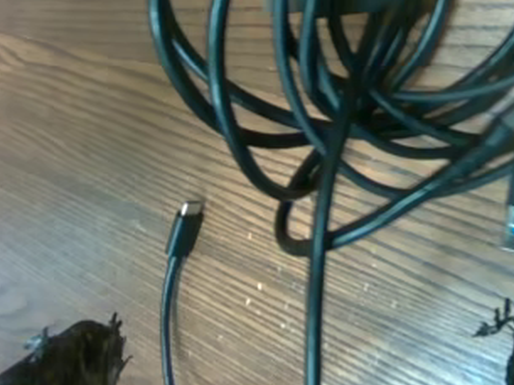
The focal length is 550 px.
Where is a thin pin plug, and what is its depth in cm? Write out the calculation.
Position in the image: (191, 213)
Edges: (176, 257), (194, 201)
Size in pixels = √((194 - 176)² + (257 - 201)²) = 59 px
Actual size ≈ 2.9 cm
Distance from the camera = focal length × actual size / size in pixels = 550 × 2.9 / 59 = 27.0 cm
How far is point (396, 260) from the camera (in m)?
0.207
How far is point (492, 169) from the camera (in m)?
0.179
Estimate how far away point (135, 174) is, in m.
0.280
